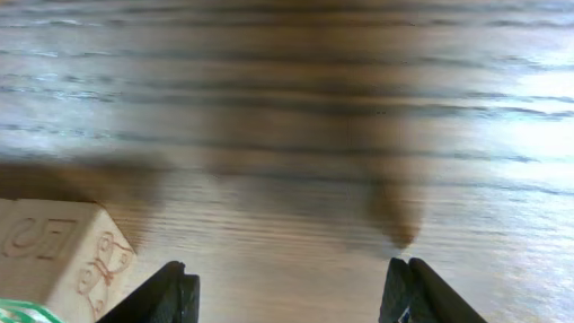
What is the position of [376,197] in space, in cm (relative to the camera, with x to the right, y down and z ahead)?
(2.1, 0.8, 8.7)

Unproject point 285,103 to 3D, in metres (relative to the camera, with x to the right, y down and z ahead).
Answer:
(0.000, -0.011, 0.071)

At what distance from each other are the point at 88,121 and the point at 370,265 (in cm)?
8.5

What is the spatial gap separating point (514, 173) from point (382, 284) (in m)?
0.055

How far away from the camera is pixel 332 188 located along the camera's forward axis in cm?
8.7

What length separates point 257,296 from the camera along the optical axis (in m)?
0.133

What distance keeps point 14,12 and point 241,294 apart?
0.108 m

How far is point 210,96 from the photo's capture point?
0.073m

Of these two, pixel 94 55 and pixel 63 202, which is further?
pixel 63 202

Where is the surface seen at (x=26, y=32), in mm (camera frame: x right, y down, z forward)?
(-51, -25, 68)

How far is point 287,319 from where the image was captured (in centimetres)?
14.3

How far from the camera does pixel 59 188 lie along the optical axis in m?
0.103

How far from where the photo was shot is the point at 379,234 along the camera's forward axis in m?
0.097

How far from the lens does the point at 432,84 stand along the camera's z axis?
2.54 inches

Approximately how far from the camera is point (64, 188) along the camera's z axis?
102 millimetres

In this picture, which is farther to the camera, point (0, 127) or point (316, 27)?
point (0, 127)

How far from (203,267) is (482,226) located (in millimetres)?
84

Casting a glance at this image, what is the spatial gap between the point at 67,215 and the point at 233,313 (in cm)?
7.6

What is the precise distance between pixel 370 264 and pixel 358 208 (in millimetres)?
26

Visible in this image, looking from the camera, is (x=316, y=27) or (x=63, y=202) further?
(x=63, y=202)

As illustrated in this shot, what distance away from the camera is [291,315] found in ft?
0.460
